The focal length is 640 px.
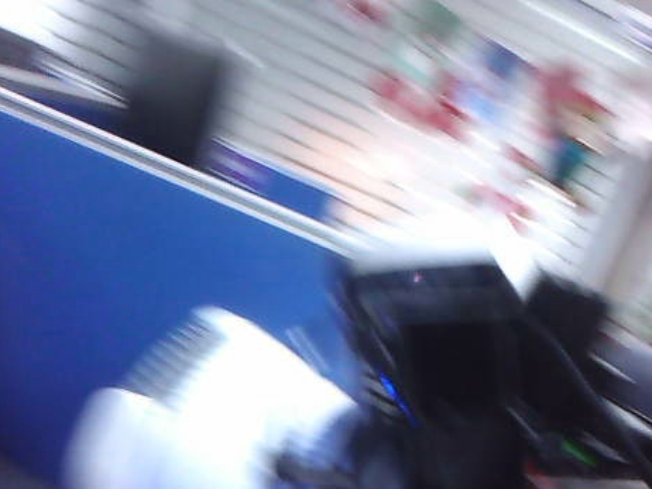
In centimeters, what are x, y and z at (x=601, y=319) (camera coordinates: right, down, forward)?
(12.6, 3.4, 28.6)

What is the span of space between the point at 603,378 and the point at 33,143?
60.7cm

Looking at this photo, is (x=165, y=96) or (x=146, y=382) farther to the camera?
(x=165, y=96)

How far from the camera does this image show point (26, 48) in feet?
3.821

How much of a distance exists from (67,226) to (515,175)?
1.349m

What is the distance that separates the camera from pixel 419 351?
24.6 centimetres

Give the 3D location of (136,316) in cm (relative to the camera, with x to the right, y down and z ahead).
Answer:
(-20.6, 7.9, 70.7)

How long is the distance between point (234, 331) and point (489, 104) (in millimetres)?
1362

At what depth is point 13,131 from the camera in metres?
0.684

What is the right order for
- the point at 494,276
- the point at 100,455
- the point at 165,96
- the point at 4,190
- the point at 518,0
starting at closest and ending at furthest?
1. the point at 494,276
2. the point at 100,455
3. the point at 4,190
4. the point at 165,96
5. the point at 518,0

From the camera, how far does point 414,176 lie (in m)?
1.784

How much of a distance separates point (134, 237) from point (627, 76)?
5.011ft

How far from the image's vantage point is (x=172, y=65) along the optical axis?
0.832 m

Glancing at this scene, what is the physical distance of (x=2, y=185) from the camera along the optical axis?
0.690 m

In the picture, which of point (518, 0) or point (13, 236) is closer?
point (13, 236)

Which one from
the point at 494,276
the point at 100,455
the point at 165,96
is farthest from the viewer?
the point at 165,96

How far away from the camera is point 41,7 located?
1.785 m

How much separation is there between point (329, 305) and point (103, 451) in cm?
27.8

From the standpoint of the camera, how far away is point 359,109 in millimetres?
1775

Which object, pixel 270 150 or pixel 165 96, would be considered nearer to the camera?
pixel 165 96

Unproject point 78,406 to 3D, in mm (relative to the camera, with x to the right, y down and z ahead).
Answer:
(-273, 180, 716)

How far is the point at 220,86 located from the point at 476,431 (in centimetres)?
62.2

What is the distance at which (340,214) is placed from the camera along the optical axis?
1808mm
